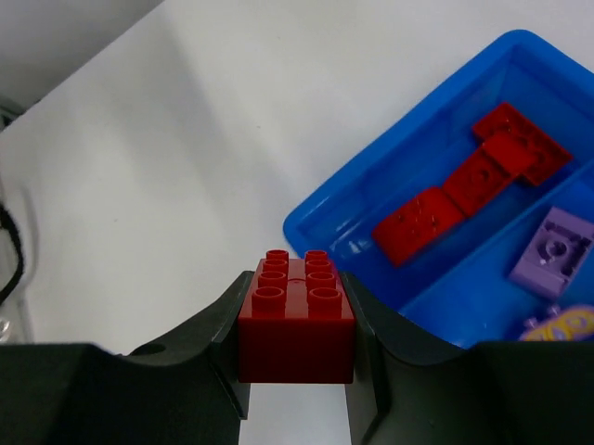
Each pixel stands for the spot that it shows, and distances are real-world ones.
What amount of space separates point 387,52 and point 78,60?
49.2cm

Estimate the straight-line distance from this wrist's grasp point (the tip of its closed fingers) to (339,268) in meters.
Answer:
0.159

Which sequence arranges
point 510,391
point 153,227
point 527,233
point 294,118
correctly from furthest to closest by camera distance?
point 153,227, point 294,118, point 527,233, point 510,391

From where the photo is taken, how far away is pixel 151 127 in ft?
1.350

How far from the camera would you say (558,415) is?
0.101 ft

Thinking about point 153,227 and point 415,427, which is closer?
point 415,427

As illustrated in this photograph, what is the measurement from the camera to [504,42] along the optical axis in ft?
0.742

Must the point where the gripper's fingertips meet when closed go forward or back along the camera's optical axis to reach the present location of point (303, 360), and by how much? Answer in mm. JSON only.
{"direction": "back", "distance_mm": 51}

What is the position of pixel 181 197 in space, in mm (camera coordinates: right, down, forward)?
(-126, -30, 376)

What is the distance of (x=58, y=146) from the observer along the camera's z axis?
1.490 feet

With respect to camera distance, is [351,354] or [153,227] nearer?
[351,354]

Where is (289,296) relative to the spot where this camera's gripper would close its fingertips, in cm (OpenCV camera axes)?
(-0.2, -0.1, -3.8)

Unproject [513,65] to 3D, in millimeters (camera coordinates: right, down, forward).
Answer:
(137, -106, 236)

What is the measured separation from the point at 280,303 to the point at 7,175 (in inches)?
21.17

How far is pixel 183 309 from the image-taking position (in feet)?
1.137

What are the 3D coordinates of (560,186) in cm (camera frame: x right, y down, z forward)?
(15.6, -2.5, 22.0)

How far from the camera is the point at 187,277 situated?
35.3 cm

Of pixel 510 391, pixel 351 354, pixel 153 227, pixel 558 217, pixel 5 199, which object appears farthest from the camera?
pixel 5 199

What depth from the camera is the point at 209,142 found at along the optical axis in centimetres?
38.1

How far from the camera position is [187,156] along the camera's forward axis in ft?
1.267

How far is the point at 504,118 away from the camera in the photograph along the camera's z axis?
0.263m

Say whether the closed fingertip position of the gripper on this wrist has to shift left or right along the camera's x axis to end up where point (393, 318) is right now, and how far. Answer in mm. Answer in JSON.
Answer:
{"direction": "right", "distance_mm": 26}

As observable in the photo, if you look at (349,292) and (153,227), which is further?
(153,227)

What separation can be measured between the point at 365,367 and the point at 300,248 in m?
0.152

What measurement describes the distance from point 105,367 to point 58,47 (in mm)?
668

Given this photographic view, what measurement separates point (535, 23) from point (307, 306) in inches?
13.27

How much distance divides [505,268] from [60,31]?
2.089 ft
